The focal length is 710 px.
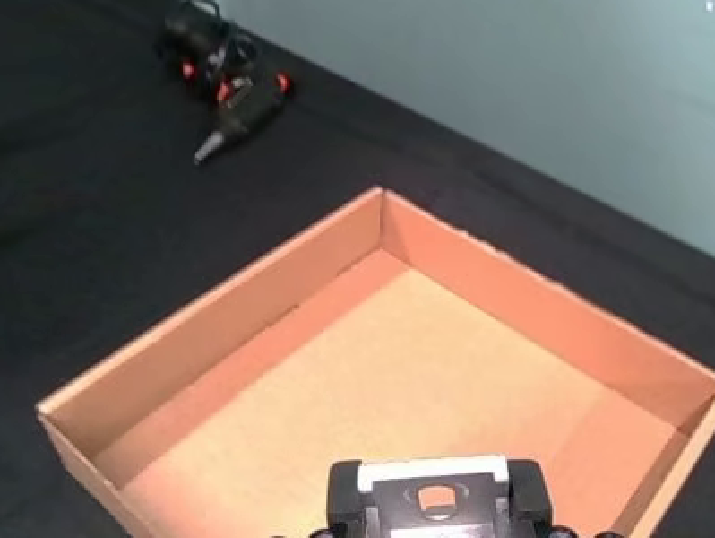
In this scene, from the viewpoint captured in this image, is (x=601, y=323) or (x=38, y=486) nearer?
(x=38, y=486)

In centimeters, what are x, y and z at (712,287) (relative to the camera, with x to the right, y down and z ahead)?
(20.0, 1.1, 39.0)

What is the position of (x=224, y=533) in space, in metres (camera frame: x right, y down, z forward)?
(-0.052, 0.103, 0.279)

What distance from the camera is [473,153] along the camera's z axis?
48.0cm

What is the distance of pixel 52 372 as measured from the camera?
337 millimetres

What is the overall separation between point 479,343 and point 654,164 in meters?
0.45

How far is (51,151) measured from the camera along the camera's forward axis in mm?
469

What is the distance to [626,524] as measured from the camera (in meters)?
0.28

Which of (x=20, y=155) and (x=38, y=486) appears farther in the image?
(x=20, y=155)

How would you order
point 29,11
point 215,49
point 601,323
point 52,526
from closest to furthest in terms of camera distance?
1. point 52,526
2. point 601,323
3. point 215,49
4. point 29,11

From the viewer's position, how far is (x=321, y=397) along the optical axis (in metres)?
0.33

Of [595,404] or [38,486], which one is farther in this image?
[595,404]

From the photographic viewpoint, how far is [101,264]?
392mm

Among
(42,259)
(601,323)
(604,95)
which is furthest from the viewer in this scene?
(604,95)

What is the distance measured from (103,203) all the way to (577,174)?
537 millimetres

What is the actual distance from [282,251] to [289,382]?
0.06m

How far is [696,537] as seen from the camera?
0.28m

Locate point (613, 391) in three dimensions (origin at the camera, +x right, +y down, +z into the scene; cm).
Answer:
(12.3, 5.9, 33.4)

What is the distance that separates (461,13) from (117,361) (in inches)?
24.70

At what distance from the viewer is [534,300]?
1.126 ft

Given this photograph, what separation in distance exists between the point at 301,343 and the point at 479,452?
0.10 m

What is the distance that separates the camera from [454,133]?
500mm

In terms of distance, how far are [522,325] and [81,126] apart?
33.2 centimetres
